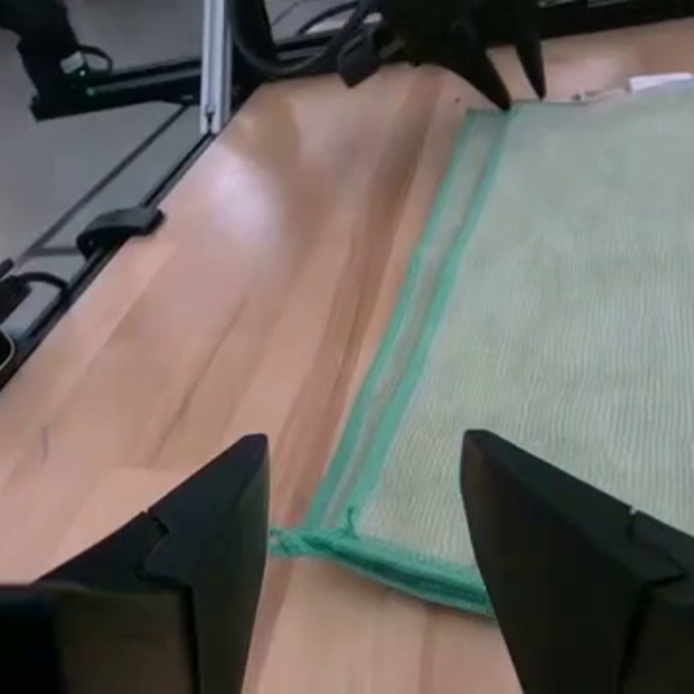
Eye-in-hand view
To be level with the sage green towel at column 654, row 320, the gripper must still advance 14 centimetres.
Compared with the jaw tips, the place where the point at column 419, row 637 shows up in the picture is lower.
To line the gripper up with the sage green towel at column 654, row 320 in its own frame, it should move 13 centimetres right and 2 centimetres down.
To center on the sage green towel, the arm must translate right.
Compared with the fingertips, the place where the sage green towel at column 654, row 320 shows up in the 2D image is higher.
